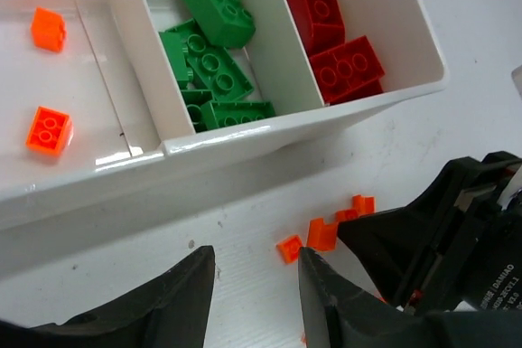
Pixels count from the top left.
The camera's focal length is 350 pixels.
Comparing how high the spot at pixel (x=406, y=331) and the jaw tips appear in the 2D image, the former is lower.
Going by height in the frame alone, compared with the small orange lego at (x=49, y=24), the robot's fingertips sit lower.
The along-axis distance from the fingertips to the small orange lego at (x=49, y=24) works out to 5.3 inches.
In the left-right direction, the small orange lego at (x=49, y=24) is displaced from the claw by 5.0 inches left.
